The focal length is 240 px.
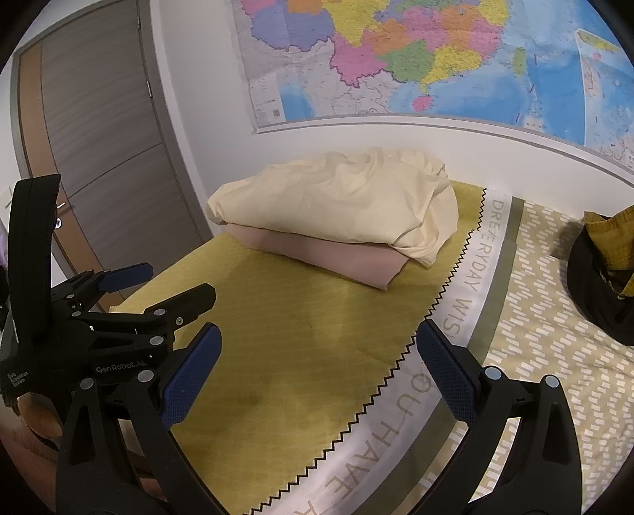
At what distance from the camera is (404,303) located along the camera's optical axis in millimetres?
234

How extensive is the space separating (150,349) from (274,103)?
0.618 meters

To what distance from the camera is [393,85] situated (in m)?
0.317

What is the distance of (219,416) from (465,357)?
0.195m

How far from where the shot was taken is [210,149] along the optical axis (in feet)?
2.923

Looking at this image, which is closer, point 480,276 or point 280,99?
point 480,276

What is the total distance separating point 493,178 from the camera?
297 millimetres

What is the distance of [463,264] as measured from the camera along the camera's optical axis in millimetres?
258

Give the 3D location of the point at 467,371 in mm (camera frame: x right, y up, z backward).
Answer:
(51, -39, -65)

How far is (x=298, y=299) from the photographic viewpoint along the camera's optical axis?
0.272 m

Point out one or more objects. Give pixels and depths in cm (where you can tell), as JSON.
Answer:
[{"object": "grey door", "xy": [111, 151]}, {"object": "patterned bedsheet", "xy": [591, 393]}, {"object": "yellow cloth", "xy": [277, 357], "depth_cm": 21.2}]

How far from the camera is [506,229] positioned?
0.285m

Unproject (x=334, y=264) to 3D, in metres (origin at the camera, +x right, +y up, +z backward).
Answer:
(0.017, -0.007, -0.271)

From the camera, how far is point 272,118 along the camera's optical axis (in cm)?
55.9

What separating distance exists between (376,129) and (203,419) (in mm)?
493

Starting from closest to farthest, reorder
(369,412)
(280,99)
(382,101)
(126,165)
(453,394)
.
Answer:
(453,394) → (369,412) → (382,101) → (280,99) → (126,165)

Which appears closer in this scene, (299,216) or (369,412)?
(369,412)

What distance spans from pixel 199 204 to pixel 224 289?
3.706 feet
